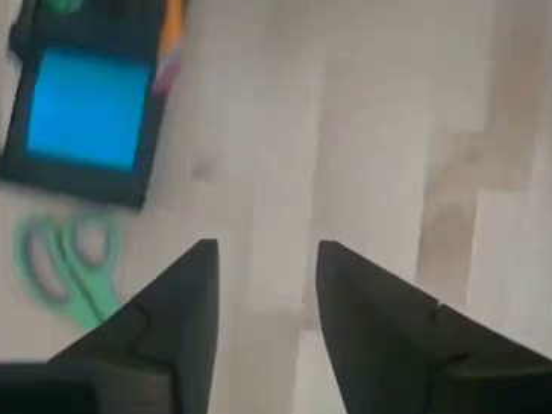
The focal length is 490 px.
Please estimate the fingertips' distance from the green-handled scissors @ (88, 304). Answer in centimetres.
28.9 centimetres
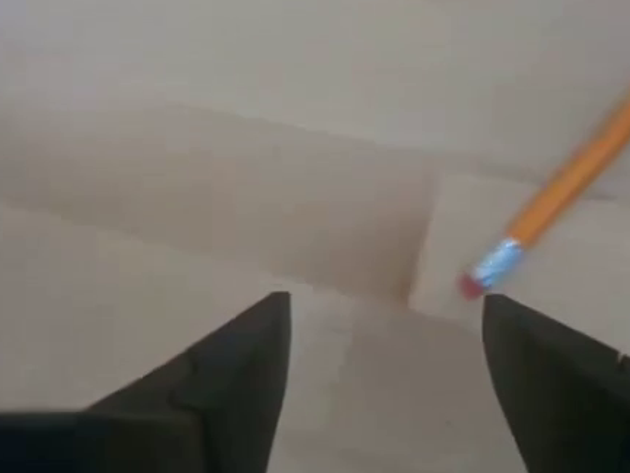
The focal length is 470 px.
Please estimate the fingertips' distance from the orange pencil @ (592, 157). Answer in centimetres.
7.6 centimetres
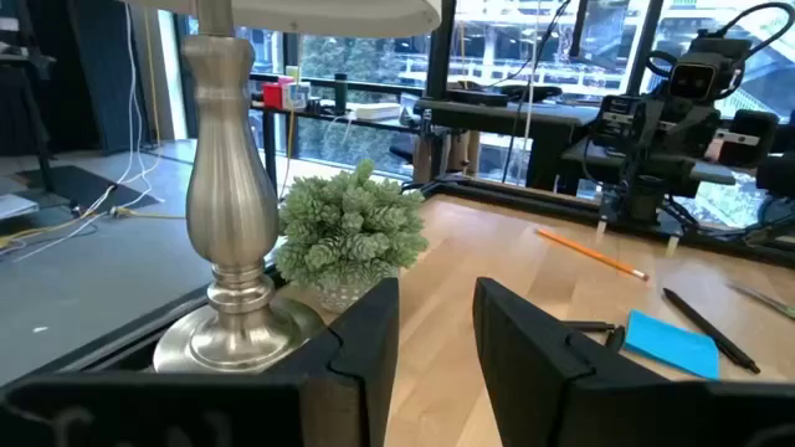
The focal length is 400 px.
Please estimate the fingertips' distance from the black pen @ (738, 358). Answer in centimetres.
42.1 centimetres
